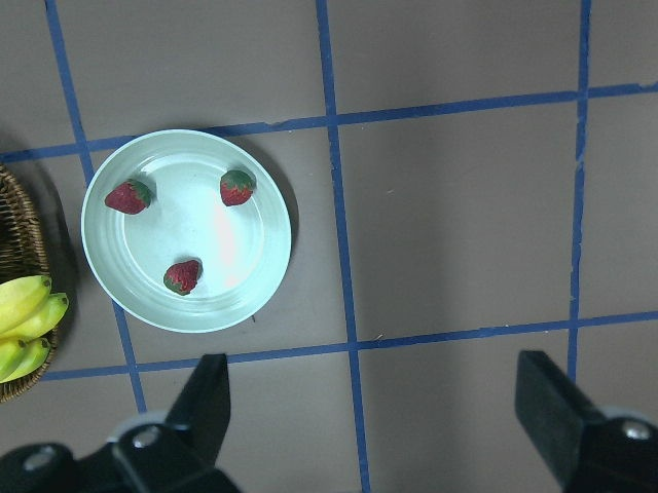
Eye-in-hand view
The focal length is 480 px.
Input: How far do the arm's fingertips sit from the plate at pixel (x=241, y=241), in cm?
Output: 33.9 centimetres
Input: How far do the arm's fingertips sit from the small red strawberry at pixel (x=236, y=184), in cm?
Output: 31.1 centimetres
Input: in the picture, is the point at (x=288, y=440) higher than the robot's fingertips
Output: no
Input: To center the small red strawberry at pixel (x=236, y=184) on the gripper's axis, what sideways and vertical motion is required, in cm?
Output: left by 10.9 centimetres, then up by 3.5 centimetres
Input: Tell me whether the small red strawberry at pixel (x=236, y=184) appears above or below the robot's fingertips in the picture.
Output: above
